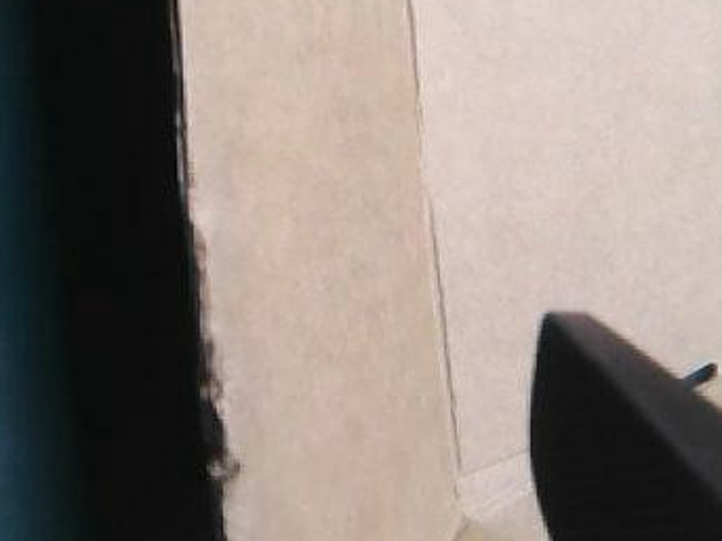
Would you say pixel (575, 87) is behind pixel (718, 276), depth-wise, from the camera's view? Write 1 for yes and 0 for no.
=> 0
How much distance separates the camera from pixel (34, 66)? In cm, please.
=> 17.2
Measure the straight-line distance from pixel (510, 485) to pixel (575, 87). In cm, please.
=> 10.6
What's the 3D distance pixel (34, 66) to pixel (62, 316)? In cm, please.
=> 4.4
Given pixel (32, 146) and pixel (510, 485), return the one closer to the camera.
=> pixel (32, 146)
